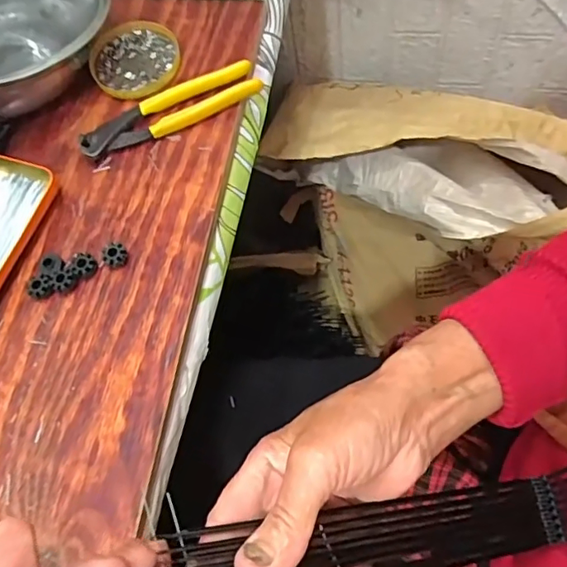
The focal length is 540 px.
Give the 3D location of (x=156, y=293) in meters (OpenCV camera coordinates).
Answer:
(-0.098, 0.007, 0.419)

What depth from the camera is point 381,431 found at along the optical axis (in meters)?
0.260

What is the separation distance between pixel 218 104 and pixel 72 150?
0.454 feet

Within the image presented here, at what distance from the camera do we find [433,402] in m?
0.283

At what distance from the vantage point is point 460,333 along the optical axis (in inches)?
11.77

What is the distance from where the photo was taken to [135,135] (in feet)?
1.572

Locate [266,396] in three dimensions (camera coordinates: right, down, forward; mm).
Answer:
(-17, 114, 549)

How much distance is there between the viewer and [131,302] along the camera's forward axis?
41.7 centimetres

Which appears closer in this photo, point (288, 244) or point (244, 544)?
point (244, 544)

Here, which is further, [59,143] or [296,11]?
[296,11]

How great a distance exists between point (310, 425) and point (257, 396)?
292 millimetres

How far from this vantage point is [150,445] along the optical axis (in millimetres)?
374

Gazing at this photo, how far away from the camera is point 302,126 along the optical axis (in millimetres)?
775

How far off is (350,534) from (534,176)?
52.0cm

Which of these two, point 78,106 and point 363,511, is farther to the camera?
point 78,106

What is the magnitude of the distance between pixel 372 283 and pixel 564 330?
2.265 feet

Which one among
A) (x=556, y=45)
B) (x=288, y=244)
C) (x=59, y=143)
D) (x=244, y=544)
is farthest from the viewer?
(x=288, y=244)

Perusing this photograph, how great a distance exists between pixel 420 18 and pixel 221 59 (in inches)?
16.12

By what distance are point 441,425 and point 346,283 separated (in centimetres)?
74.8

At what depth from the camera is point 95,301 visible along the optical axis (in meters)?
0.424

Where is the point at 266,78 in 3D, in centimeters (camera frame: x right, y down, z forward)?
(-1.7, -20.2, 53.4)

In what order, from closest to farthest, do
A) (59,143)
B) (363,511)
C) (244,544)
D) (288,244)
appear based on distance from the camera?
1. (244,544)
2. (363,511)
3. (59,143)
4. (288,244)

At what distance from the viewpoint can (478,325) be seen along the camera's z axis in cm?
29.2
